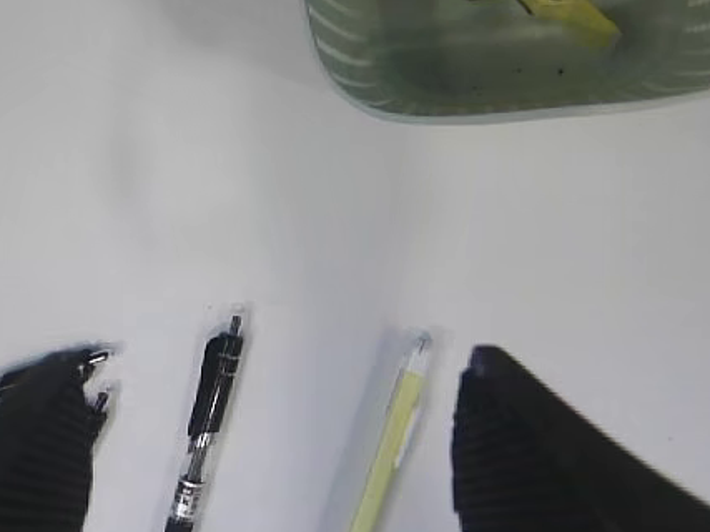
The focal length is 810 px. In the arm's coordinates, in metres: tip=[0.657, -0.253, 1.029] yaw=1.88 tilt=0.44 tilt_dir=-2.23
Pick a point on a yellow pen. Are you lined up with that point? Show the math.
Yellow pen: at (404, 411)
Where the gripper would land: (396, 220)
Offset right in the picture ≈ 0.006 m
Offset up in the picture ≈ -0.077 m
Picture right, in the arm's axes = (cos(yaw), sin(yaw)) = (cos(1.88), sin(1.88)) = (-0.304, 0.953)
Picture up, in the arm's axes = (-sin(yaw), cos(yaw)) = (-0.953, -0.304)
Move = offset right × picture right + offset up × picture up = 0.006 × (-0.304, 0.953) + (-0.077) × (-0.953, -0.304) = (0.072, 0.029) m
New position = tip + move = (0.657, -0.253) + (0.072, 0.029) = (0.729, -0.224) m
Distance to move = √(0.072² + 0.029²) = 0.078 m
Lined up (within 0.02 m)? 0.078 ≥ 0.02, so no
